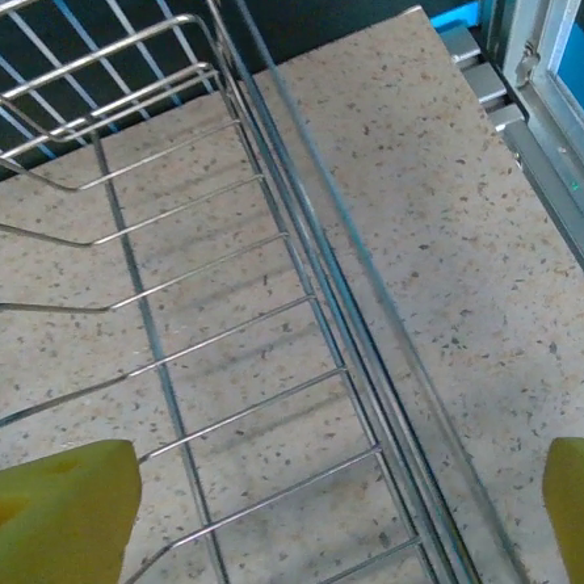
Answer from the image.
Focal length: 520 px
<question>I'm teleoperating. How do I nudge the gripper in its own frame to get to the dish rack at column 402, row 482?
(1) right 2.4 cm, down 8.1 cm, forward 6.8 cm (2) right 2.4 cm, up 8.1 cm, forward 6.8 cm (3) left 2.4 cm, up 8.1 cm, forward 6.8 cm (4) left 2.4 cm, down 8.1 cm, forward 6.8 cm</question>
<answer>1</answer>
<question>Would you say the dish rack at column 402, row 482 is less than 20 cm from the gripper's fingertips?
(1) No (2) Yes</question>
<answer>2</answer>
